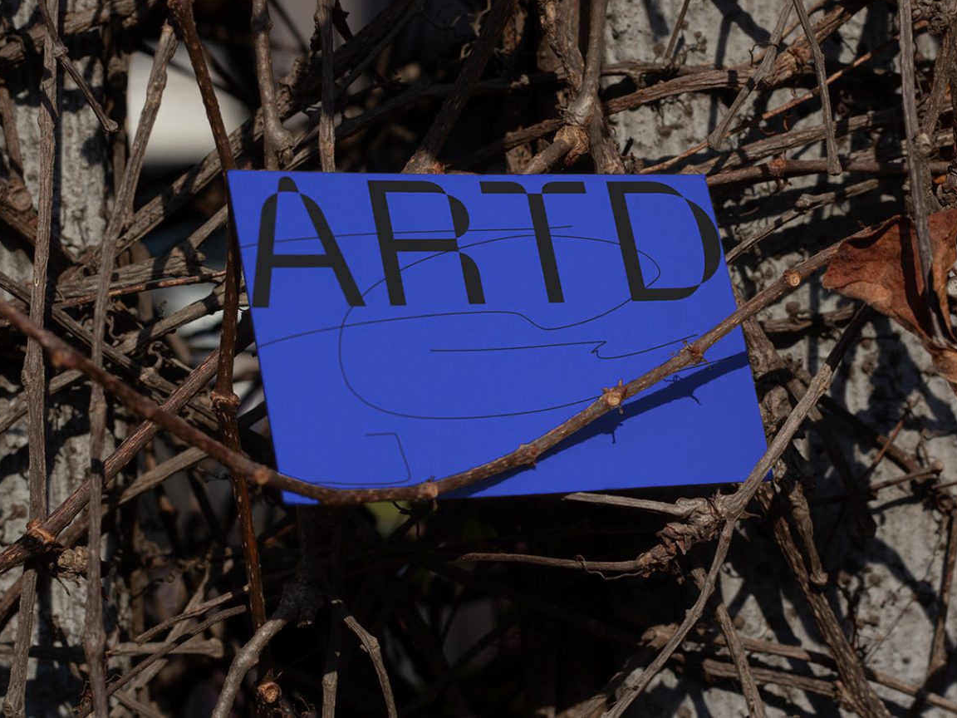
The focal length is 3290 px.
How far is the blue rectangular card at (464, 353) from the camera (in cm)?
98.3
